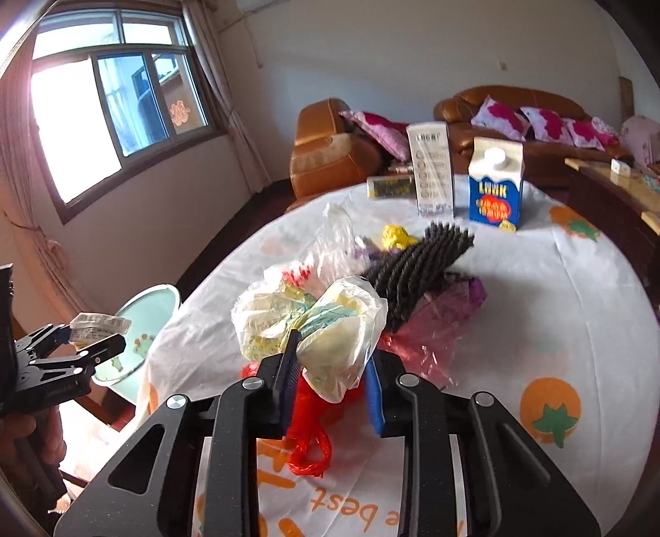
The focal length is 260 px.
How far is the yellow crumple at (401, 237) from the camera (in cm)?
31.4
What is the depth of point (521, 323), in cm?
16.7
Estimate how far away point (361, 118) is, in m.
1.29
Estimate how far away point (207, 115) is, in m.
1.94
